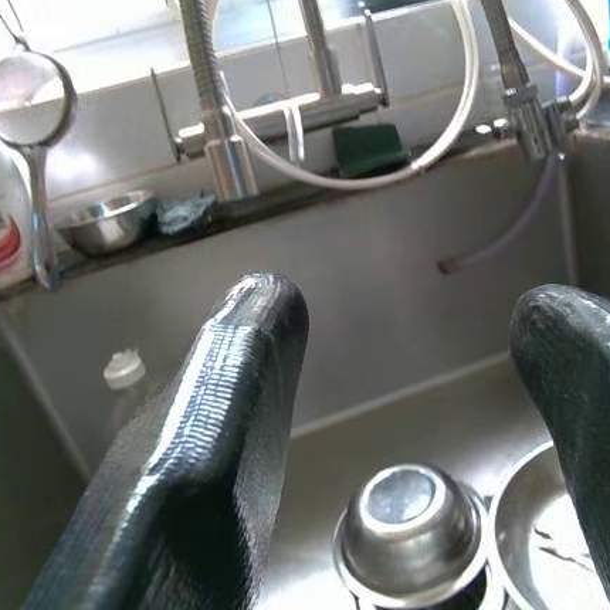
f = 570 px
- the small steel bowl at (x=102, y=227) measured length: 7.5 cm.
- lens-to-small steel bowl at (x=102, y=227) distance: 46.1 cm.
